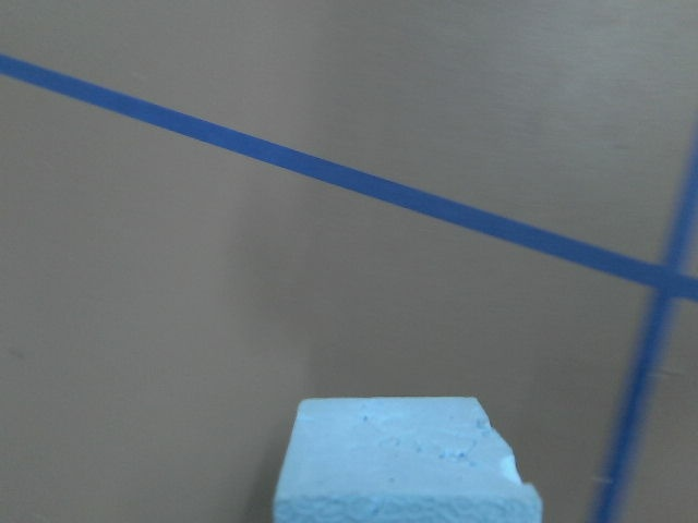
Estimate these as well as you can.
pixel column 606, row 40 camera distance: 229 millimeters
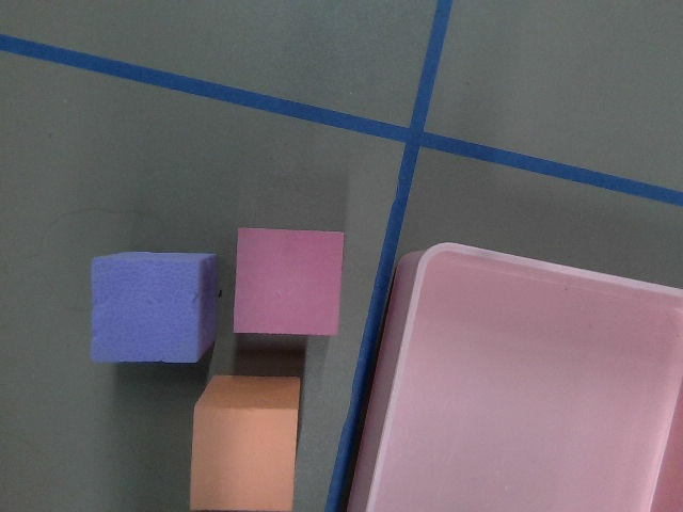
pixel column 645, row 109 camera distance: 350 millimeters
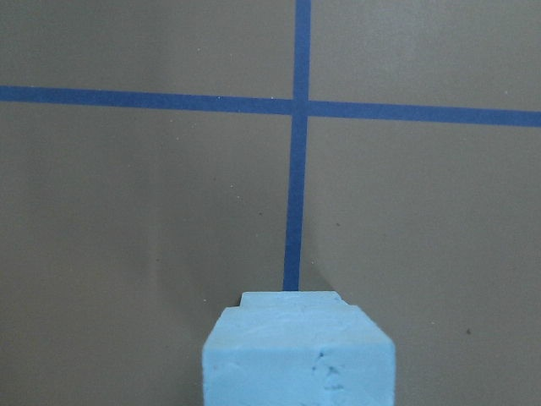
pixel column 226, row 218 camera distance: 249 millimeters
